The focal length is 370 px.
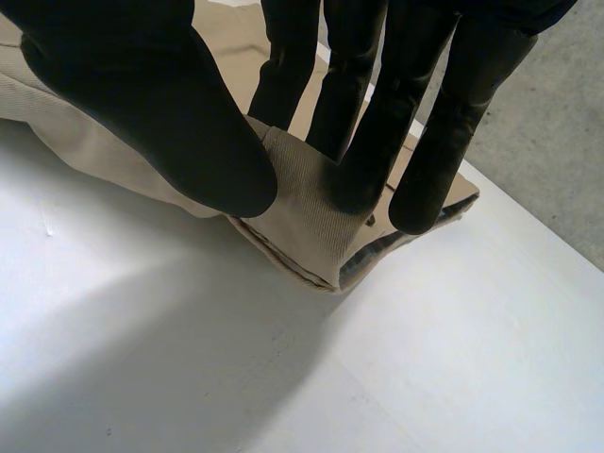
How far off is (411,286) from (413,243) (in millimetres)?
56

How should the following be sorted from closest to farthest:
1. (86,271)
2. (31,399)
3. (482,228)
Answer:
(31,399), (86,271), (482,228)

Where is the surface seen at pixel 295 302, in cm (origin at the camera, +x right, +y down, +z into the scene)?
(-0.2, 4.4, 20.6)

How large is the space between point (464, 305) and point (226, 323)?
20.3 cm

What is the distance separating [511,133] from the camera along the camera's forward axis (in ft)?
1.95

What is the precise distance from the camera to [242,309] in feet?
0.61

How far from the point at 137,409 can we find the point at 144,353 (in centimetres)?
2.1

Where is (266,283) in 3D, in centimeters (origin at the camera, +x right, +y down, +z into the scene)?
(-1.8, 3.3, 20.4)

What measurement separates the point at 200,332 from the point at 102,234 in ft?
0.22

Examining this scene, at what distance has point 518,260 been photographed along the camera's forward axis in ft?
1.38

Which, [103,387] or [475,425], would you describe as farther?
[475,425]

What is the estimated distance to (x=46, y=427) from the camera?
4.61 inches

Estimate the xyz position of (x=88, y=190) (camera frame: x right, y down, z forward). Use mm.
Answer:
(-107, -17, 187)

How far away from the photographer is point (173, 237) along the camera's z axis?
0.19 meters

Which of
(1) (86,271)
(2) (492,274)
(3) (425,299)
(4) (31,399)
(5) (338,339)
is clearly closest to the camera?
(4) (31,399)

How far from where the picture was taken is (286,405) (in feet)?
0.53

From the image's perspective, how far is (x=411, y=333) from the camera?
0.24 metres

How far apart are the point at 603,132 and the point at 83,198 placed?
0.66 meters

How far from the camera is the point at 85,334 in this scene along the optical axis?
0.14m

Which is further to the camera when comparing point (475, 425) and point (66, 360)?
point (475, 425)

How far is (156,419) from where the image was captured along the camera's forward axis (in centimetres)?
13.3

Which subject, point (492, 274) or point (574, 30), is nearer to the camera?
point (492, 274)

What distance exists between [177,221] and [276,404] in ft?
0.35
